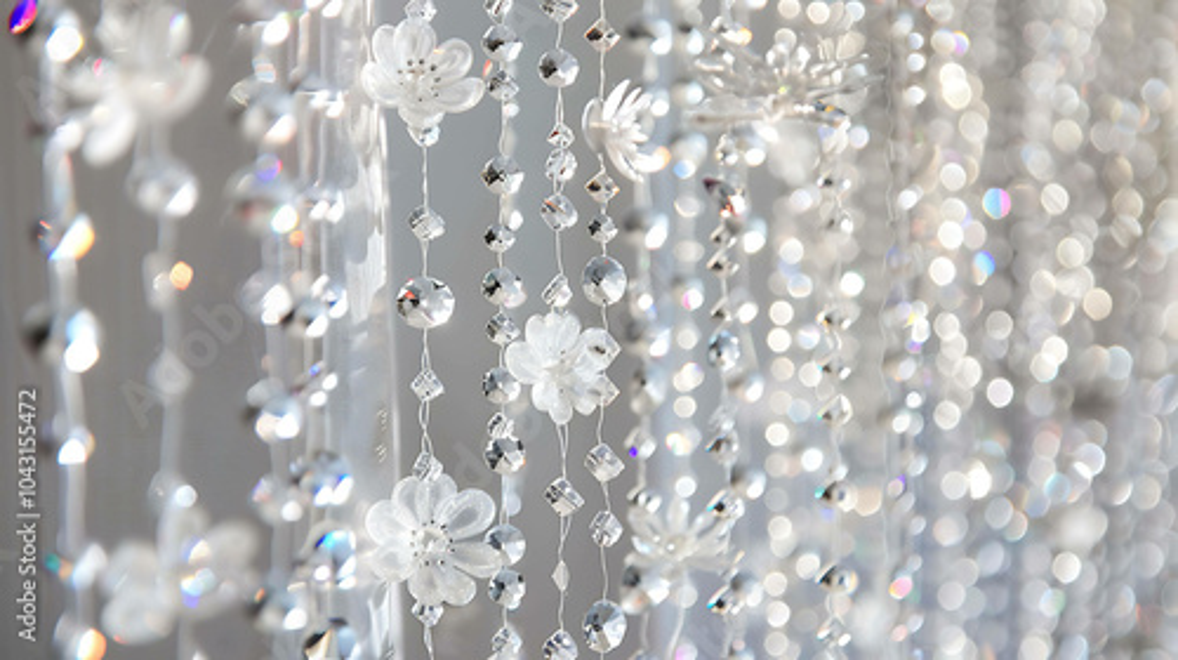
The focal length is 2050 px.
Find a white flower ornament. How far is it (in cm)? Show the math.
Pixel: (432, 538)
Opposite edges: (392, 498), (472, 581)
Apparent size = sqrt((472 - 392)^2 + (581 - 498)^2) = 115 px
Physical size ≈ 3.7 cm
Depth = focal length * physical size / apparent size = 2050 * 3.7 / 115 = 66.0 cm
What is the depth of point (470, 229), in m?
0.729
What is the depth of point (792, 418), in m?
0.820
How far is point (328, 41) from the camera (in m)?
0.654
